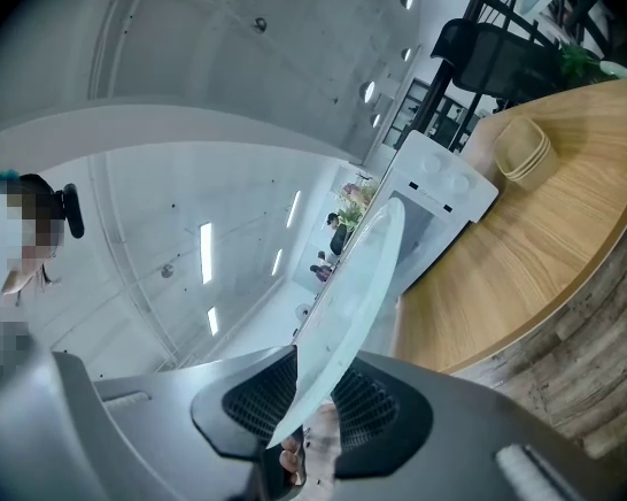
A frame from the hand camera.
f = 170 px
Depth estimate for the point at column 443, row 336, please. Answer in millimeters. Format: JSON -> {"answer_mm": 266}
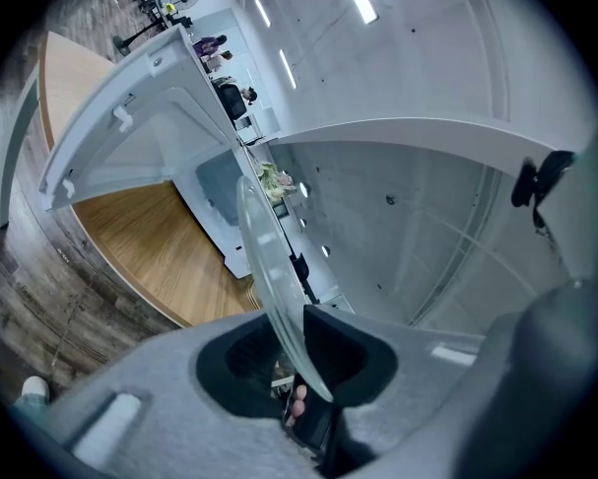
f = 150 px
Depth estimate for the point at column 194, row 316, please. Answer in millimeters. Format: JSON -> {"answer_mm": 268}
